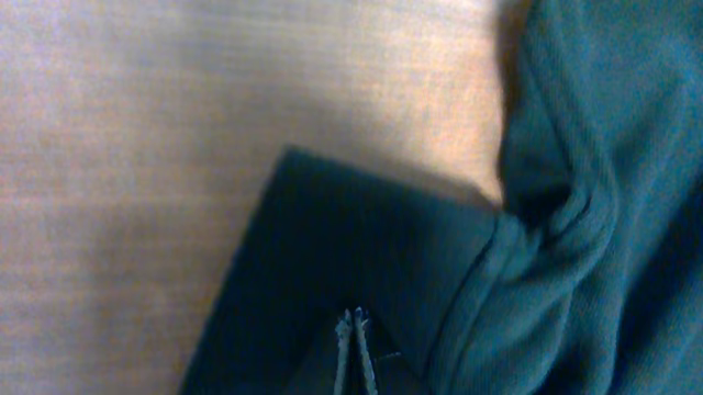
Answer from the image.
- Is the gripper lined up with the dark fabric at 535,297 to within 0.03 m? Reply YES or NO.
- NO
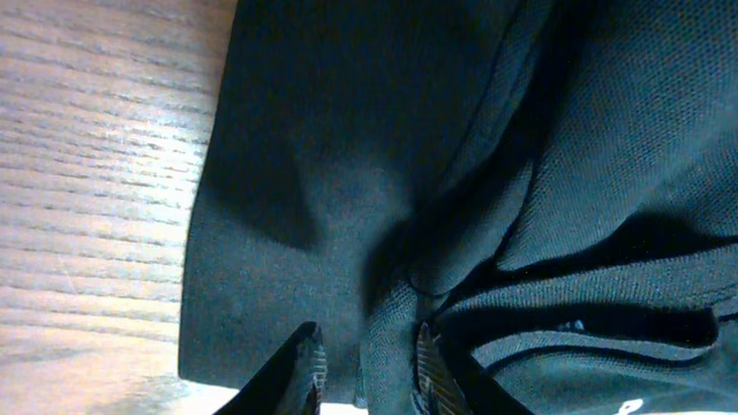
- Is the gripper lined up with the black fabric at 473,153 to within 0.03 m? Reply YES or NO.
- NO
